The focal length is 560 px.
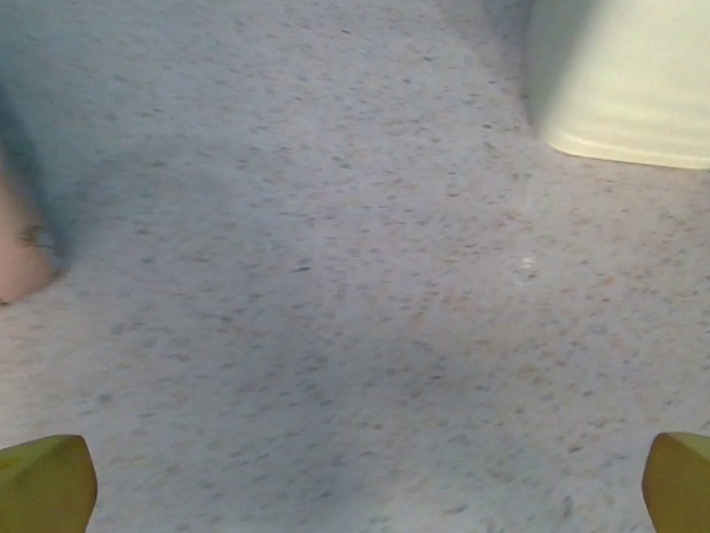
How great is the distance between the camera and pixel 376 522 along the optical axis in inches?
8.31

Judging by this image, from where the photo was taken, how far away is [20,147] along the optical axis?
0.30 m

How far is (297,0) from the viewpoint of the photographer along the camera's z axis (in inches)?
14.93

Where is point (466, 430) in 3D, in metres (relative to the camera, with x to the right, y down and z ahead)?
(0.046, 0.068, 0.231)

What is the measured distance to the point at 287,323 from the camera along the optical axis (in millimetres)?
252

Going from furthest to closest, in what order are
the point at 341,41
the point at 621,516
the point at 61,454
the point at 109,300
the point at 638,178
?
the point at 341,41 → the point at 638,178 → the point at 109,300 → the point at 621,516 → the point at 61,454

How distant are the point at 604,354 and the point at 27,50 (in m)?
0.37

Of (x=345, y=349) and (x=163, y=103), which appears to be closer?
(x=345, y=349)

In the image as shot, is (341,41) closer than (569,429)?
No

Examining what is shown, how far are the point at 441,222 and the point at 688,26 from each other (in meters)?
0.14

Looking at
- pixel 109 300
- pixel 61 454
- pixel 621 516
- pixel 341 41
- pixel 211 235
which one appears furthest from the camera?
pixel 341 41

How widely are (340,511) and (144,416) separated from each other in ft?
0.29

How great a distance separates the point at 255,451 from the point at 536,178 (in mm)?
205

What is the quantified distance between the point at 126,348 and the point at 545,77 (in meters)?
0.26

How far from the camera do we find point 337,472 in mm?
220

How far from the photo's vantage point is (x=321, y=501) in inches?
8.42

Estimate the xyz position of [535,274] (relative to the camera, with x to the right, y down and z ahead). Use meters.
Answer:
(0.089, 0.004, 0.273)

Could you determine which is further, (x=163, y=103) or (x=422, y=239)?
(x=163, y=103)

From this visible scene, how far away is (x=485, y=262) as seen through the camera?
27.5cm

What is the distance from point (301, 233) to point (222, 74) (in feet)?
0.42

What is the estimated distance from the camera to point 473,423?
23.3 cm

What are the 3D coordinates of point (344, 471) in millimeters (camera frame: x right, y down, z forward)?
(-4, 81, 220)

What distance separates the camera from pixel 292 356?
24.4 cm
